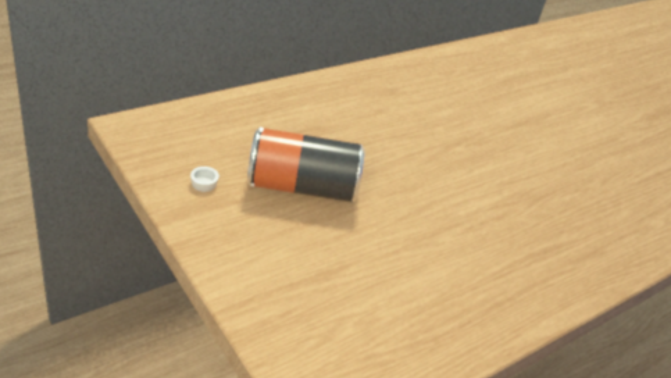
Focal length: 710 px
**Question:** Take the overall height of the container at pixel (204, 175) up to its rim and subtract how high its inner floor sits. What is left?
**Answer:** 1 cm

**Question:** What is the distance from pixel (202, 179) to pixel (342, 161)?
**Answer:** 16 cm

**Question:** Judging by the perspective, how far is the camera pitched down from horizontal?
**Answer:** 39°

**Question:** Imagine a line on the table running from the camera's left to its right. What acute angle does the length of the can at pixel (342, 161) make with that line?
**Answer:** 3°

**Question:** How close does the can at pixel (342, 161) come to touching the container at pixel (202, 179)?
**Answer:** 3 cm

